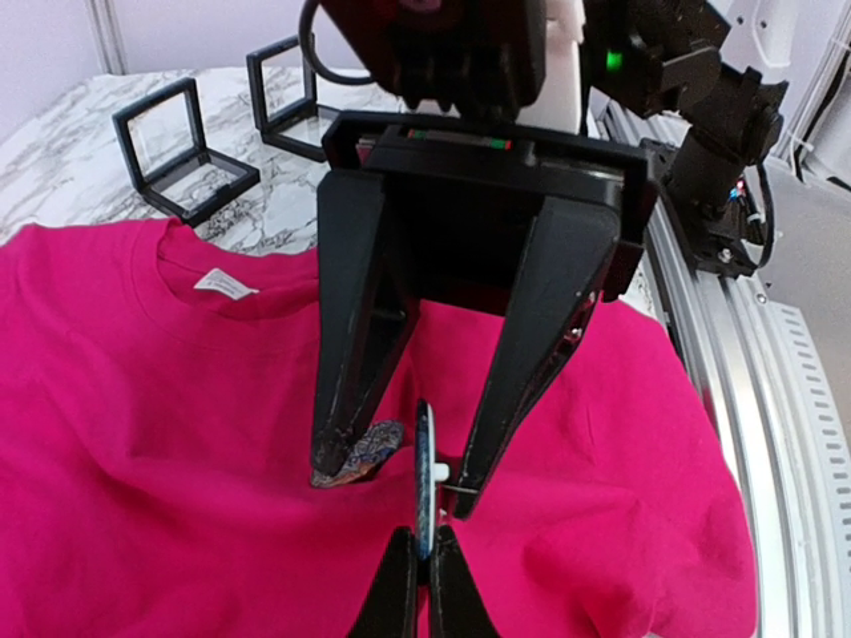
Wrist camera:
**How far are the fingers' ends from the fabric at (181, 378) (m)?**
0.162

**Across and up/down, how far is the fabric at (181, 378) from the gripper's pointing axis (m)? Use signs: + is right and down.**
(-0.119, 0.027)

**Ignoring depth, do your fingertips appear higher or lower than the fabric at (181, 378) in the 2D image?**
lower

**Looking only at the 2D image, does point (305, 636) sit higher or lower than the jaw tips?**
lower

